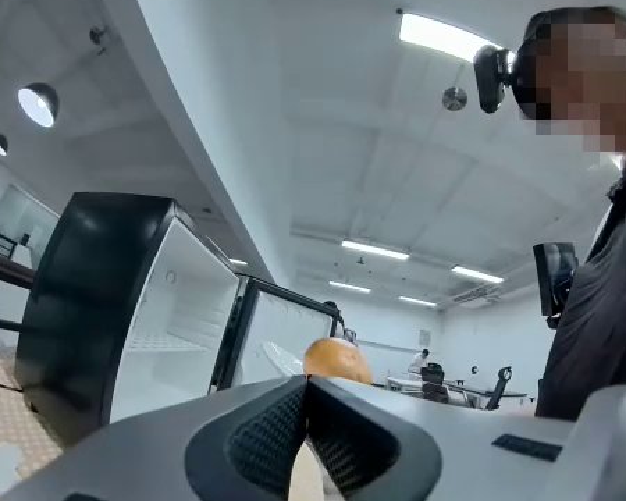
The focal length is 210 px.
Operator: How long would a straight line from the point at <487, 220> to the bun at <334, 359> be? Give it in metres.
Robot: 4.39 meters
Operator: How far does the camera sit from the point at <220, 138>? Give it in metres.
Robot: 1.54 meters
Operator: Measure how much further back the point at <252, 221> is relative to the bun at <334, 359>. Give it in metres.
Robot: 2.35 meters
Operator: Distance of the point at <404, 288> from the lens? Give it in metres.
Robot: 5.64 meters
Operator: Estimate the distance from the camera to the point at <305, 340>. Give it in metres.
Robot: 0.74 meters
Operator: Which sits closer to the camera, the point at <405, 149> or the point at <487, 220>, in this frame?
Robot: the point at <405, 149>
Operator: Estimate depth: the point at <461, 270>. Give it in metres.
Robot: 3.55 meters
